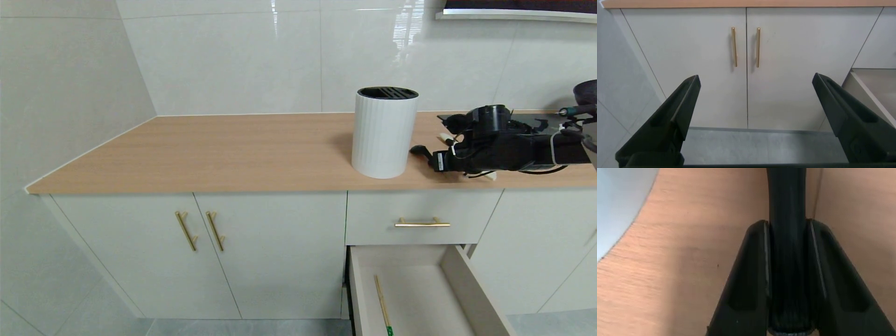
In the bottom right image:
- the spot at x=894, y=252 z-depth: 14 cm
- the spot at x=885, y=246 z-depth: 14 cm
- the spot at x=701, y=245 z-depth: 15 cm
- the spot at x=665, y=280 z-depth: 15 cm
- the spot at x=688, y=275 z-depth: 15 cm
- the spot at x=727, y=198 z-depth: 16 cm
